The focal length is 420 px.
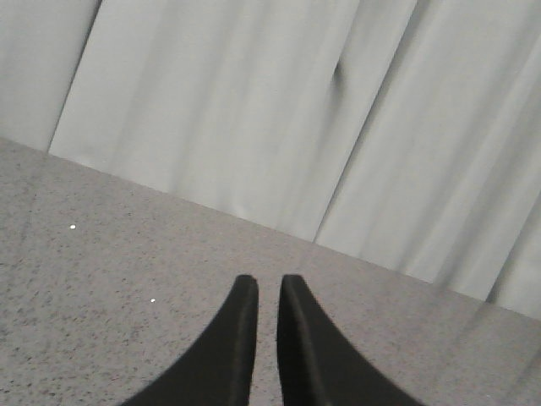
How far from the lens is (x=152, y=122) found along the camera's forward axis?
1.974ft

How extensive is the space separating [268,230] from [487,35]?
0.474 m

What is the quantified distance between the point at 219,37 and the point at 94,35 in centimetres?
16.4

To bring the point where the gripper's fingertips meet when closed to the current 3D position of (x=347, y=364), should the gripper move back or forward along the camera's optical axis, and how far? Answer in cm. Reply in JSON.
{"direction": "back", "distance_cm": 4.3}

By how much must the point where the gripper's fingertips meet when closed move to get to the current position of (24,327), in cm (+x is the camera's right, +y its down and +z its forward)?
(-17.4, 6.7, 18.0)

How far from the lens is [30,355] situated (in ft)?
0.913

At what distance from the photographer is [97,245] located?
0.430 meters

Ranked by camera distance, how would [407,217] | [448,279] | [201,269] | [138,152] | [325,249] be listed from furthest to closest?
1. [448,279]
2. [407,217]
3. [325,249]
4. [138,152]
5. [201,269]

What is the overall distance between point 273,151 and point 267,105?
73 millimetres

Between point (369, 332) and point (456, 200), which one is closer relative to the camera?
point (369, 332)

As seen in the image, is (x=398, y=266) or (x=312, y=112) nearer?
(x=312, y=112)

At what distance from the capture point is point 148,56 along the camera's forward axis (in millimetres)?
564

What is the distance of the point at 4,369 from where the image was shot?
261 mm

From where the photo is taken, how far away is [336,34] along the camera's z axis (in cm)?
61.1

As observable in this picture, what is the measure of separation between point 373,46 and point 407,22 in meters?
0.059

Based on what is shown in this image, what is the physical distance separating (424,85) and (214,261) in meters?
0.428

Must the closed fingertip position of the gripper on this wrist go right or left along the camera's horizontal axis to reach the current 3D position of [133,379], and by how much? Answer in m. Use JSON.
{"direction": "left", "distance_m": 0.096}

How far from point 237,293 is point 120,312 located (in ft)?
0.951

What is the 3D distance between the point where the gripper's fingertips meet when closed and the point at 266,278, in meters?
0.411

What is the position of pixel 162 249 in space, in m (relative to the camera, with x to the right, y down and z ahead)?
(-0.124, 0.073, 0.477)

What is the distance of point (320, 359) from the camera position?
75 millimetres

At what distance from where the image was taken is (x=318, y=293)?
0.540 metres

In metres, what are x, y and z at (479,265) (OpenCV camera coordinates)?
(0.394, 0.149, 0.793)

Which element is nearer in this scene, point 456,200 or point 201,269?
point 201,269

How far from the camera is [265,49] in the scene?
618 mm

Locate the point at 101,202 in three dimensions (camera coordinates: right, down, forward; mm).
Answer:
(-211, 20, 520)

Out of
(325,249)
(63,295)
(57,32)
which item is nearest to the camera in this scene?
(63,295)
